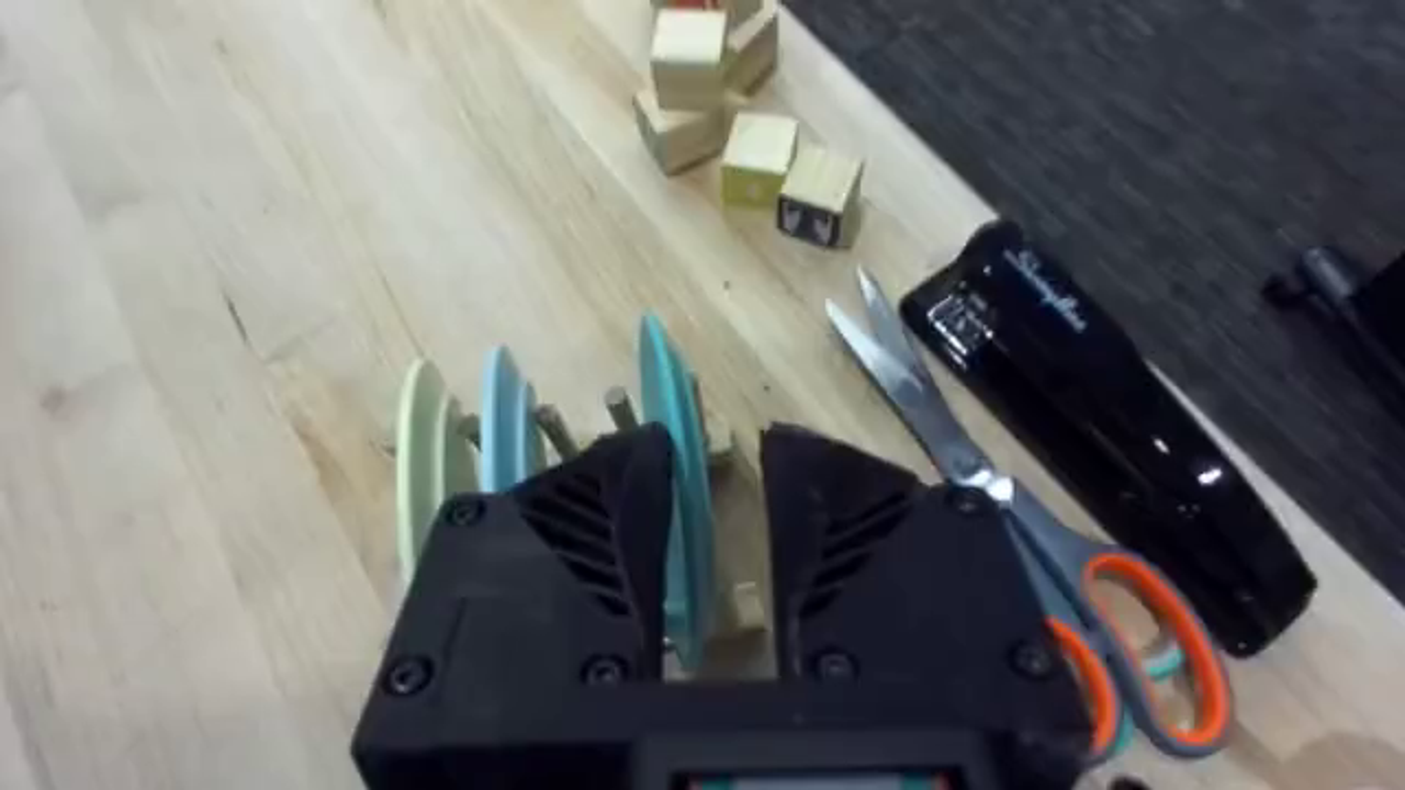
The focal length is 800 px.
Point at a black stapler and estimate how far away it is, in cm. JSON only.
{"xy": [1120, 429], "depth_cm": 28.3}
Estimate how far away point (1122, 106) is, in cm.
147.4
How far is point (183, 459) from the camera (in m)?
0.347
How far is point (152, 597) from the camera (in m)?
0.324
